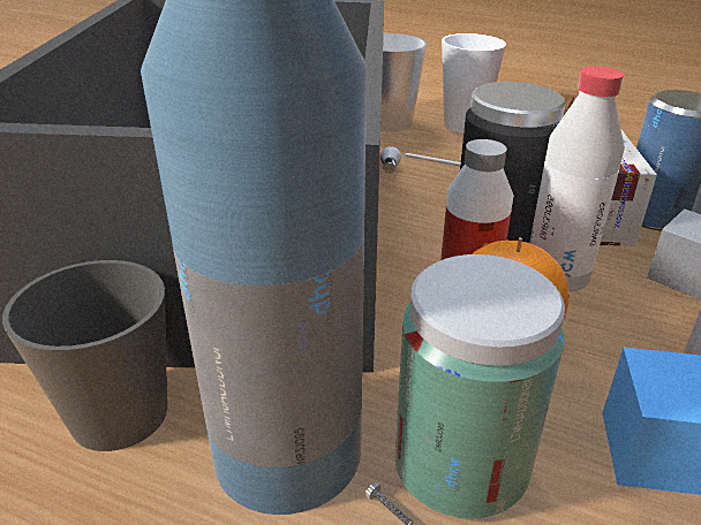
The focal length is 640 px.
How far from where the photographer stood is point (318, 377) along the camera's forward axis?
11.88 inches

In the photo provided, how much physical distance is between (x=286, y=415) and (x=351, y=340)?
0.156 ft

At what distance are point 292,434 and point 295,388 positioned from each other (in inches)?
1.23

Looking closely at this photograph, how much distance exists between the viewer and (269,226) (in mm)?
250

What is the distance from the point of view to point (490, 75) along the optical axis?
770 mm

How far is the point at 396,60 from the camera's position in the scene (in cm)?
75.5

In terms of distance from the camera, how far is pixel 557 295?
0.30m

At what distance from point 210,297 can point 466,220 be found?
253 mm

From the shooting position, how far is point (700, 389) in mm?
347

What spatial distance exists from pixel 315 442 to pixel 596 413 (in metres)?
0.20

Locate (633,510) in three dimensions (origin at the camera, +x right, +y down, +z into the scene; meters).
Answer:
(0.160, 0.141, 0.348)

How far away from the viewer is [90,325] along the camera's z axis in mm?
409

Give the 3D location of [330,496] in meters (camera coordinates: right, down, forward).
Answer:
(-0.011, 0.132, 0.356)

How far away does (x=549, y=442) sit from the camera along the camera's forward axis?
390mm

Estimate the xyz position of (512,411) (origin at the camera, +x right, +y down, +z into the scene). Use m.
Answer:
(0.077, 0.071, 0.295)

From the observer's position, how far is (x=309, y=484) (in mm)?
340

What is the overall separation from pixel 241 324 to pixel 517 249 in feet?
0.75
